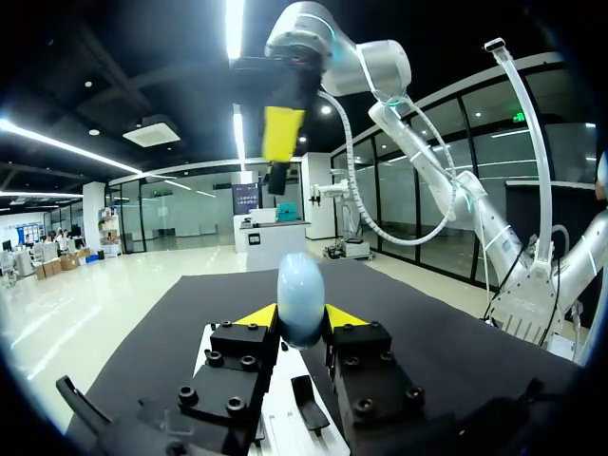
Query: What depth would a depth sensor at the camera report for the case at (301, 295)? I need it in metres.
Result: roughly 0.09 meters
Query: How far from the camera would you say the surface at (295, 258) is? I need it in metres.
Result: roughly 0.11 meters
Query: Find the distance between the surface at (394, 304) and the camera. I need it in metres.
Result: roughly 0.39 meters
